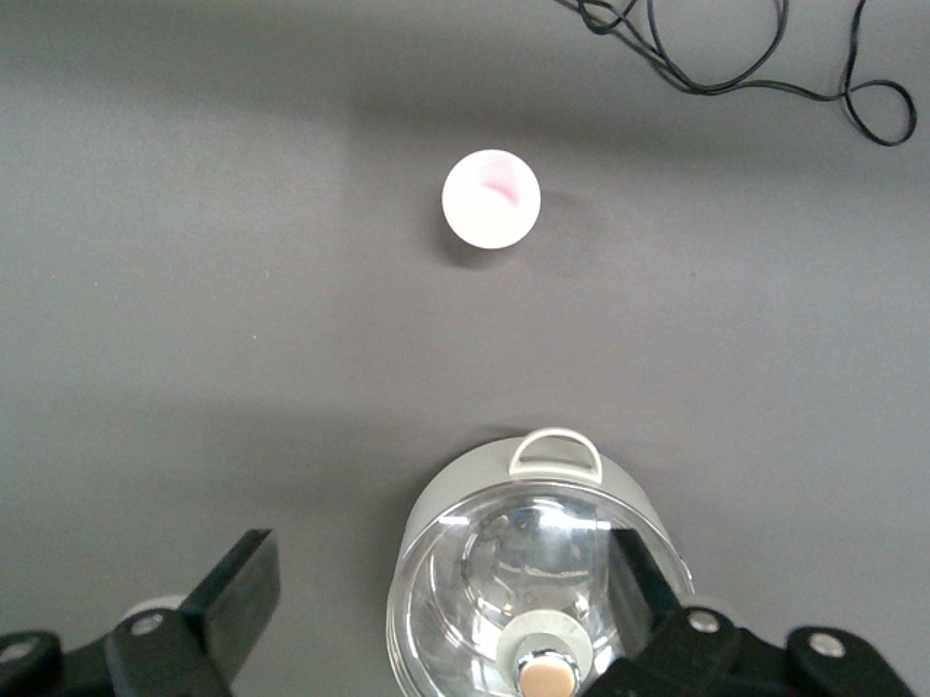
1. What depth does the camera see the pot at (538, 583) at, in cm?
53.9
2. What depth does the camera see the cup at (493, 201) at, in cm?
49.6
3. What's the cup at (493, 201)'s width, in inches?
3.1
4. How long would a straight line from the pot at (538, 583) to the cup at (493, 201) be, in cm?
36.1
